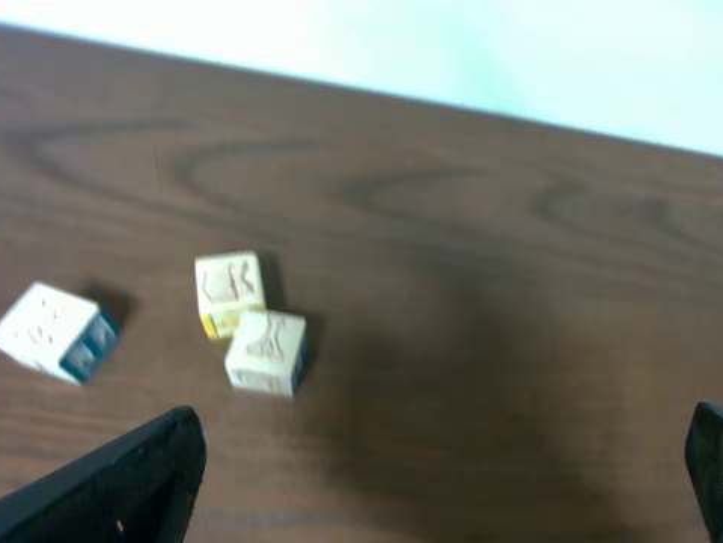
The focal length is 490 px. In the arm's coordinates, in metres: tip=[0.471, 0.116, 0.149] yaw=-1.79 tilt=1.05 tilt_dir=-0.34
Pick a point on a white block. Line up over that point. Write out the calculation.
White block: pixel (267, 349)
Going straight down, the gripper lands at: (368, 539)
Gap right in the image ≈ -0.055 m
Gap up in the image ≈ 0.074 m
Image right, in the arm's axes = (cos(yaw), sin(yaw)) = (cos(-1.79), sin(-1.79)) = (-0.217, -0.976)
Image up, in the arm's axes = (-sin(yaw), cos(yaw)) = (0.976, -0.217)
Move = gap right × image right + gap up × image up = -0.055 × (-0.217, -0.976) + 0.074 × (0.976, -0.217) = (0.084, 0.038) m
New position = tip + move = (0.471, 0.116) + (0.084, 0.038) = (0.555, 0.154) m
Distance to move = √(0.084² + 0.038²) = 0.092 m
Lined up already (within 0.02 m)? 0.092 ≥ 0.02, so no
